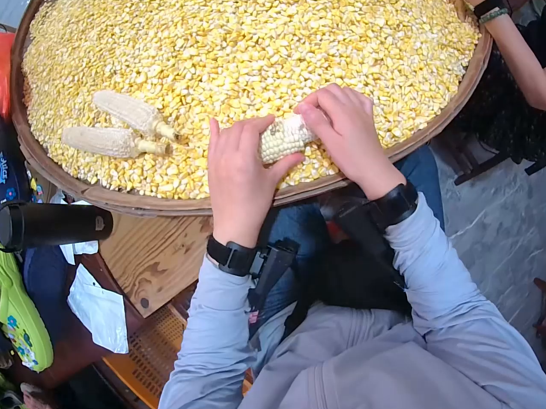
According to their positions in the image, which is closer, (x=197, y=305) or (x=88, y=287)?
(x=197, y=305)

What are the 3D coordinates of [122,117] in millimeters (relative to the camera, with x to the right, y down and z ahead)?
(-230, -134, 339)

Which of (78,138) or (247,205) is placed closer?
(247,205)

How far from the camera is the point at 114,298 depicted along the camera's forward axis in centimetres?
43.3

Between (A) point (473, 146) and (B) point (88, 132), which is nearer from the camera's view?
(B) point (88, 132)

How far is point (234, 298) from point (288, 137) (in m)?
0.201

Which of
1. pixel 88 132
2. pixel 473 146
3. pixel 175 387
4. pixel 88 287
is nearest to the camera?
pixel 175 387

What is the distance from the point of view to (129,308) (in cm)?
44.5

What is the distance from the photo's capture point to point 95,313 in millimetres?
444

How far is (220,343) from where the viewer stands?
0.289 meters

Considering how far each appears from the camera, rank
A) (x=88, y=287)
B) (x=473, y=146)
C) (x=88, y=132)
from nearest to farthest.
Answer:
(x=88, y=132)
(x=88, y=287)
(x=473, y=146)

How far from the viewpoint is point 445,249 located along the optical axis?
262 mm

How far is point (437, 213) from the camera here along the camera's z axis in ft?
1.580

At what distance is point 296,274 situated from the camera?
0.408 m

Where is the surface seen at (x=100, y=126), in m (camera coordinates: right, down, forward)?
(-0.300, -0.139, 0.372)

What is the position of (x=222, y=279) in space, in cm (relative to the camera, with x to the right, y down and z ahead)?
(-5.7, 8.5, 28.4)

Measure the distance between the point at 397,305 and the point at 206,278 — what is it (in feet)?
0.956

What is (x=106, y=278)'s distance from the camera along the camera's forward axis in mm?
441

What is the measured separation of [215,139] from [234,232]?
11.4cm

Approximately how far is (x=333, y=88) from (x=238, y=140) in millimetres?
129

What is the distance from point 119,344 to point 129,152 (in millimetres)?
401

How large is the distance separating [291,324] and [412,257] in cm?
20.7

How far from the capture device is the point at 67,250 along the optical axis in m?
0.419
